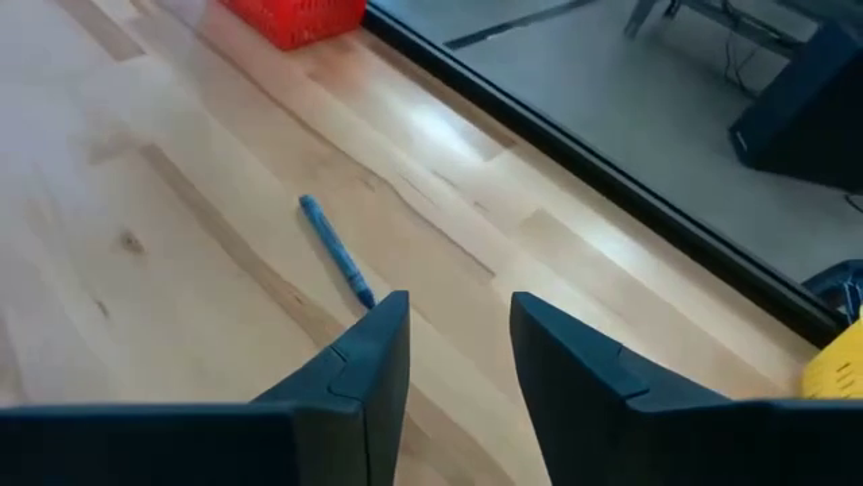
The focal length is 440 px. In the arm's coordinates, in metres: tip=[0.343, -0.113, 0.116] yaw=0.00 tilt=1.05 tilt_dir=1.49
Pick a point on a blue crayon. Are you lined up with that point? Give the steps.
Blue crayon: at (310, 207)
Going straight down, the gripper lands at: (415, 451)
Gap right in the picture ≈ -0.071 m
Gap up in the picture ≈ 0.138 m
Picture right, in the arm's axes = (cos(yaw), sin(yaw)) = (cos(0.00), sin(0.00)) = (1.000, 0.000)
Picture up, in the arm's axes = (-sin(yaw), cos(yaw)) = (0.000, 1.000)
Move = gap right × picture right + gap up × picture up = -0.071 × (1.000, 0.000) + 0.138 × (0.000, 1.000) = (-0.071, 0.138) m
New position = tip + move = (0.343, -0.113) + (-0.071, 0.138) = (0.272, 0.025) m
Length of the move = √((-0.071)² + 0.138²) = 0.155 m
Lined up (within 0.02 m)? 0.155 ≥ 0.02, so no
